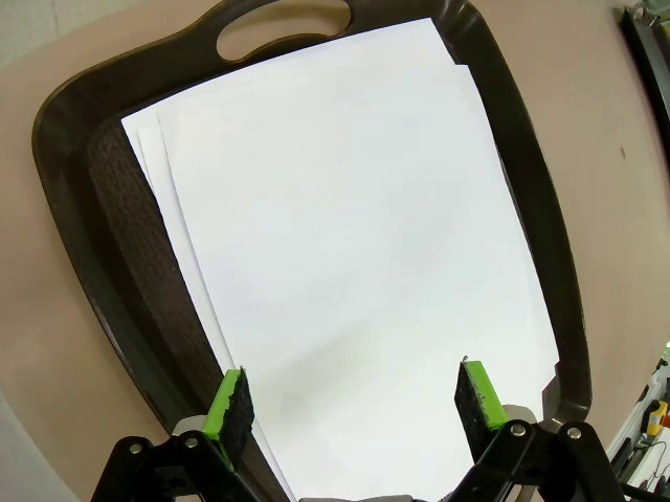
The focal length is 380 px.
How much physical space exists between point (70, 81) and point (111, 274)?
0.093 m

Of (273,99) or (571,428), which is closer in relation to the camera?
(571,428)

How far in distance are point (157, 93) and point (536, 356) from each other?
1.053 ft

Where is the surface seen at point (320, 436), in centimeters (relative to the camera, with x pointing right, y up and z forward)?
(-1.0, -9.8, 20.3)

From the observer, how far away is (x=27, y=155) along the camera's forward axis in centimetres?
13.6

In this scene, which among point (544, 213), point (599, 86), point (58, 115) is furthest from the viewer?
point (599, 86)

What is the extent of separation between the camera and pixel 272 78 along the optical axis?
0.184m

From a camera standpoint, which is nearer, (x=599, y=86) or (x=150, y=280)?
(x=150, y=280)

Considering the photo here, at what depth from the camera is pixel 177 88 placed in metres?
0.164

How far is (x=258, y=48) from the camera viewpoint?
0.588 ft

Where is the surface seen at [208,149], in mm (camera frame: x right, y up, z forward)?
(-64, 58, 173)

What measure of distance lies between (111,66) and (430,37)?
0.662 feet

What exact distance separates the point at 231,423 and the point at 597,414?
434mm

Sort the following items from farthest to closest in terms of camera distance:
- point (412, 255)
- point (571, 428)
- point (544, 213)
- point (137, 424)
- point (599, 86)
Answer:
point (599, 86)
point (544, 213)
point (412, 255)
point (137, 424)
point (571, 428)

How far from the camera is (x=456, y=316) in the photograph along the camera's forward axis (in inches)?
9.37

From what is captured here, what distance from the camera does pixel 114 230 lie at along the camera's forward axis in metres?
0.157

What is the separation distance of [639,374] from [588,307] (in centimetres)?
23.0

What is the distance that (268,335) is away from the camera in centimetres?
19.0

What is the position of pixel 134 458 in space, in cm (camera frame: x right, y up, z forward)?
(-5.4, -5.1, 8.1)

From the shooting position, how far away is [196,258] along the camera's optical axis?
0.570 feet

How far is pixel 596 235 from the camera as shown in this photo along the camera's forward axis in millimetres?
320

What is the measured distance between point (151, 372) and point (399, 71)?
22.1 centimetres

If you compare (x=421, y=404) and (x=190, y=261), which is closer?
(x=190, y=261)
